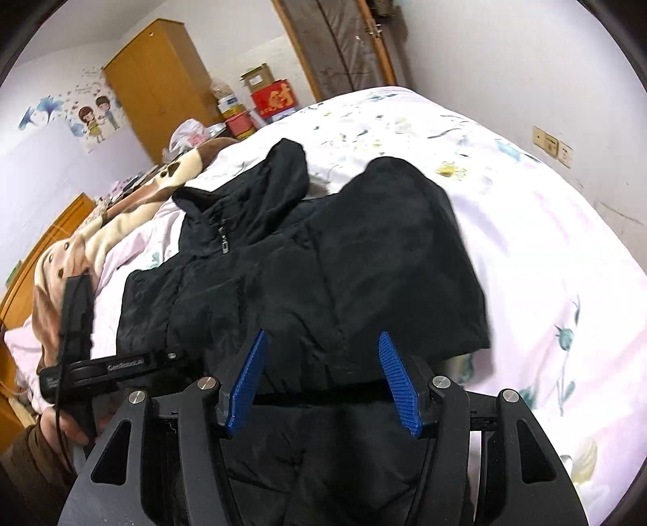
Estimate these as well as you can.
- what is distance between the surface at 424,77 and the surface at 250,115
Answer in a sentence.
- The vector from the surface at 424,77 to the surface at 250,115 has a length of 68.2 in.
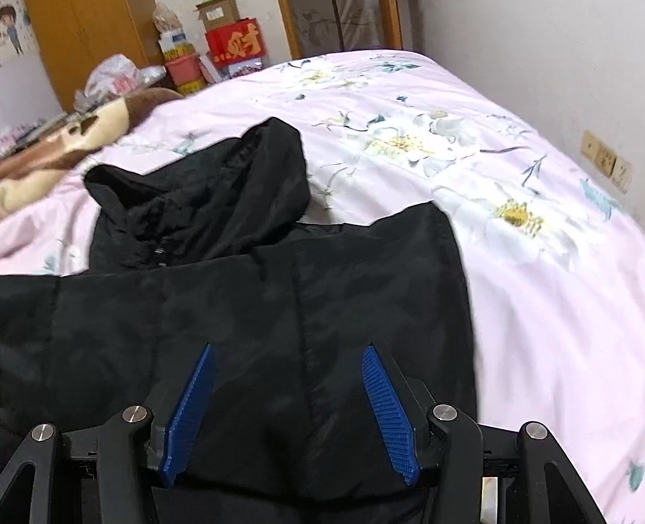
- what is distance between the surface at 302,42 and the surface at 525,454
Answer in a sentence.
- The vector from the surface at 302,42 to the surface at 525,454 has a length of 115.8 in.
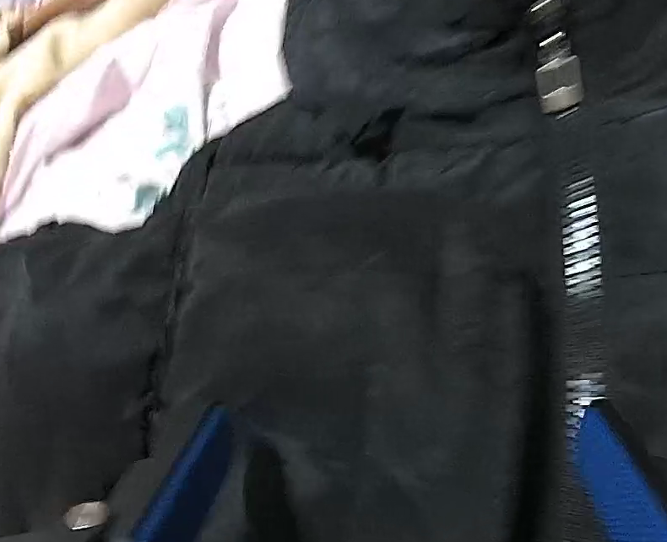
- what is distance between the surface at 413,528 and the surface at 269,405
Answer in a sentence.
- The vector from the surface at 413,528 to the surface at 269,405 has a length of 2.0 in.
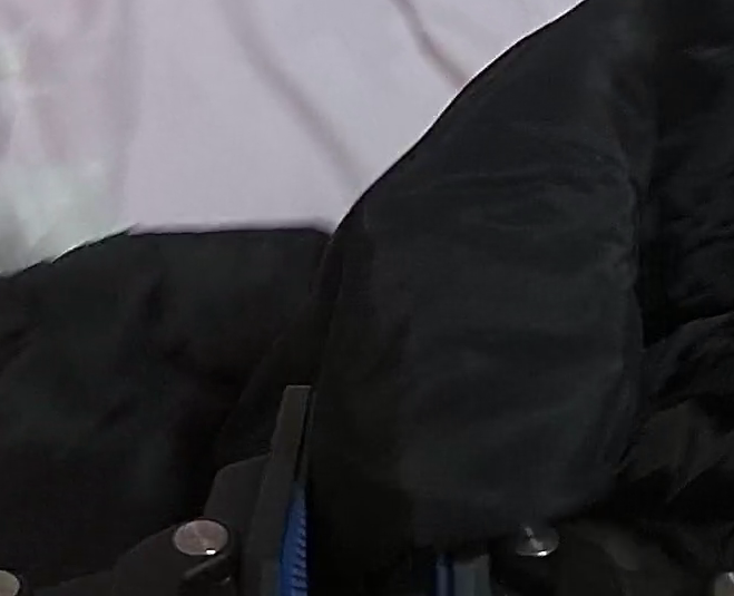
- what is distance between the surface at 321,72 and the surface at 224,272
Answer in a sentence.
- The vector from the surface at 321,72 to the surface at 224,272 has a length of 6.3 in.
